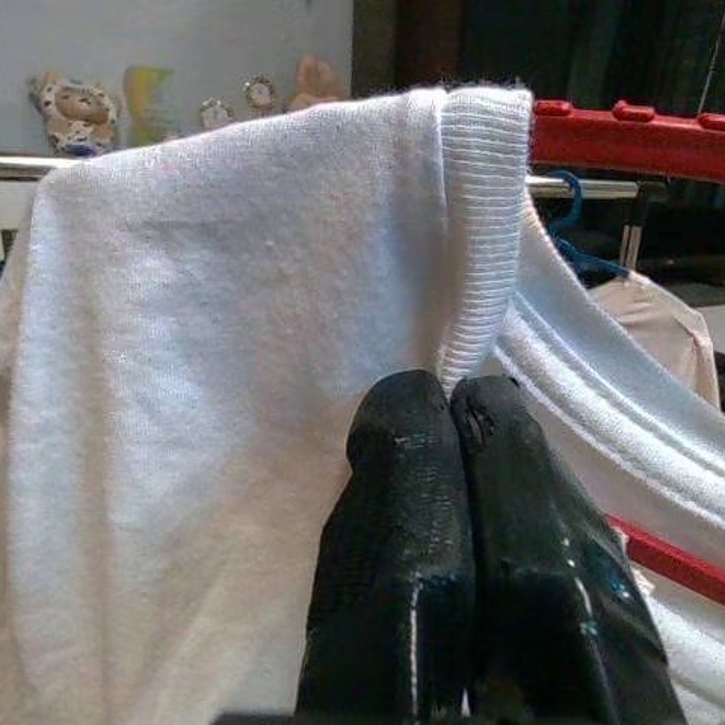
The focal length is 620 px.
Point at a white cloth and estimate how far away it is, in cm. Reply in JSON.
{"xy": [656, 317], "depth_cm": 74.0}
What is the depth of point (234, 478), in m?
0.120
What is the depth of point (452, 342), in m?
0.099
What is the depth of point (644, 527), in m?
0.115
